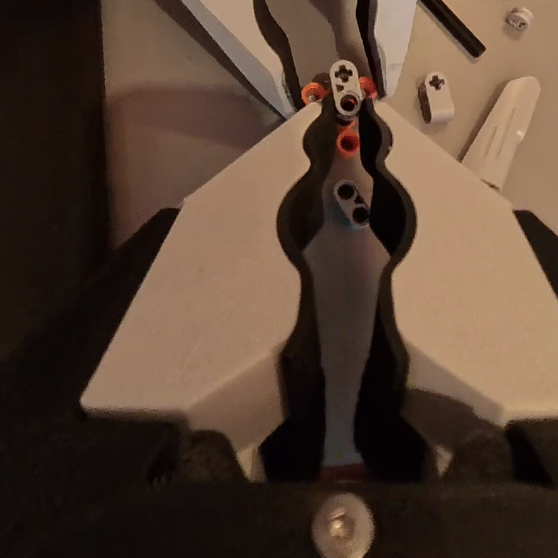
farthest of pixel (x=61, y=175) and pixel (x=87, y=432) ... Pixel (x=61, y=175)
depth difference (pixel (x=190, y=75) farther than pixel (x=163, y=555)) ... 11cm
nearest to cam (pixel (x=84, y=62)|pixel (x=515, y=497)) ... Pixel (x=515, y=497)
depth of pixel (x=443, y=289) ... 8cm
pixel (x=515, y=497) → pixel (x=163, y=555) length ... 3cm
